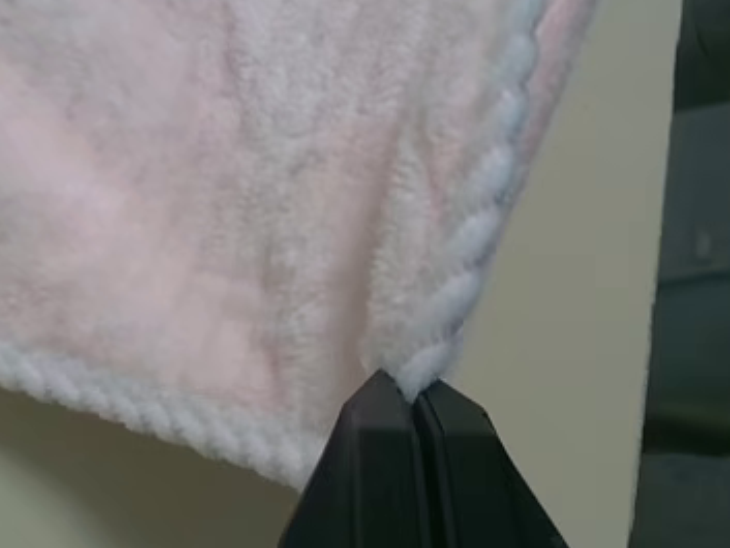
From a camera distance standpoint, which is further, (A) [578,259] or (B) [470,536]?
(A) [578,259]

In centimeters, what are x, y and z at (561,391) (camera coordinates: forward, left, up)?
(23.3, -5.6, -3.4)

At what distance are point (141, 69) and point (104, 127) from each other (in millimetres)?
17

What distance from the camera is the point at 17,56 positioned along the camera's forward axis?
7.42 inches

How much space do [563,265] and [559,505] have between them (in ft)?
0.227

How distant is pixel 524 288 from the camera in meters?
0.237

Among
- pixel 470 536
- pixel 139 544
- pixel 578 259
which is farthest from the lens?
pixel 578 259

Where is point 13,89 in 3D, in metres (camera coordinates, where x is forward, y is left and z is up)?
(0.186, 0.080, 0.041)

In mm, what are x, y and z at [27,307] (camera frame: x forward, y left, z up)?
(173, 73, -7)

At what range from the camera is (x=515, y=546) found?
85 millimetres

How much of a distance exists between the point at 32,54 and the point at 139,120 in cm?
3.0

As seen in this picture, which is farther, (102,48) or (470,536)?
(102,48)

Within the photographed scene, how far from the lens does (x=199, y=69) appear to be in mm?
191

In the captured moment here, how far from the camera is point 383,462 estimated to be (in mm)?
95

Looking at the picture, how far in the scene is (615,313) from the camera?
0.243 m

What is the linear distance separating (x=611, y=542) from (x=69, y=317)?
0.159m

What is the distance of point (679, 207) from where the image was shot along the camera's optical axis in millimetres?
1169

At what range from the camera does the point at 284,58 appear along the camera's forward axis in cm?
17.7

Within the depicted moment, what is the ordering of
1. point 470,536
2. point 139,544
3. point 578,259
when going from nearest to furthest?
1. point 470,536
2. point 139,544
3. point 578,259

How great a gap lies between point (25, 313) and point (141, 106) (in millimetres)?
54

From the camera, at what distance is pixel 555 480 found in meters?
0.227

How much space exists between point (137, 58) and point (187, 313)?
0.071 m
